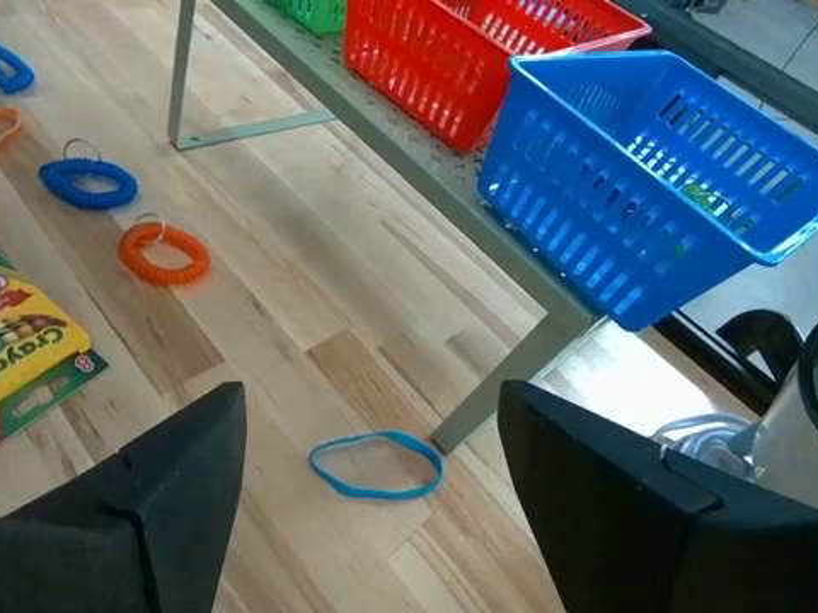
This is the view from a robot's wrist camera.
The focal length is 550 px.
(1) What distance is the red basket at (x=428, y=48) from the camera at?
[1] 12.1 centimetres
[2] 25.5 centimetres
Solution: 2
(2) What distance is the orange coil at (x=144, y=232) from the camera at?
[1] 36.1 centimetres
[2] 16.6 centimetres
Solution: 1
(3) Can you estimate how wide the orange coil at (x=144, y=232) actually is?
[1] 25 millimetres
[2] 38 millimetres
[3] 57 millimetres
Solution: 3
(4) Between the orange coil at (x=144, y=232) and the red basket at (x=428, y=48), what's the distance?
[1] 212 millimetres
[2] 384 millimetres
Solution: 1
